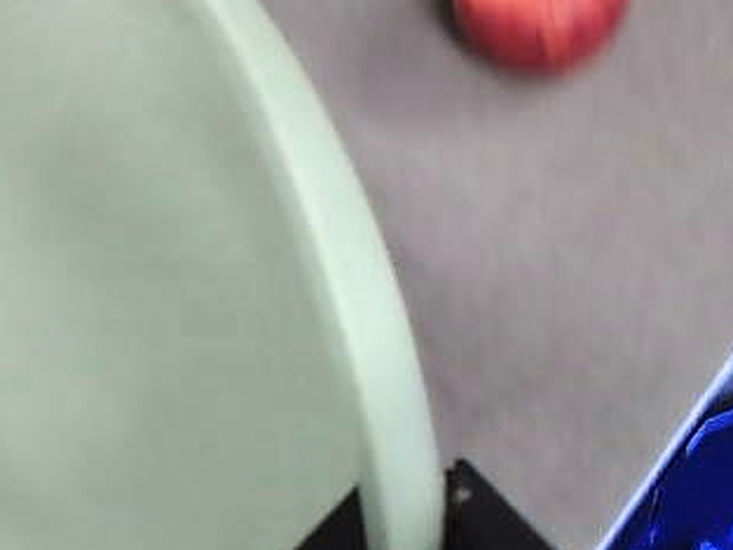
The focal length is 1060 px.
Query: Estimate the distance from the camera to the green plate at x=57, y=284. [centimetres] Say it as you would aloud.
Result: Eighteen centimetres
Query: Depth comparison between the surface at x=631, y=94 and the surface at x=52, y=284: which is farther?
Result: The surface at x=631, y=94
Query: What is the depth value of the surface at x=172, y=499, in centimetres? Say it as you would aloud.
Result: Seventeen centimetres
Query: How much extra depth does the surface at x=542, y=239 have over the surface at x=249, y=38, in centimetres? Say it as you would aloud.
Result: Thirty-one centimetres
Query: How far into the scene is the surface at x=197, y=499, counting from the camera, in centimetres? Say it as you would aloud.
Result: Seventeen centimetres
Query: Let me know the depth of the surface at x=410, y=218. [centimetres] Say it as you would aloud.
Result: Forty-three centimetres
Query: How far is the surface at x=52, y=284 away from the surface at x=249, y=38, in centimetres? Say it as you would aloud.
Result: Nine centimetres
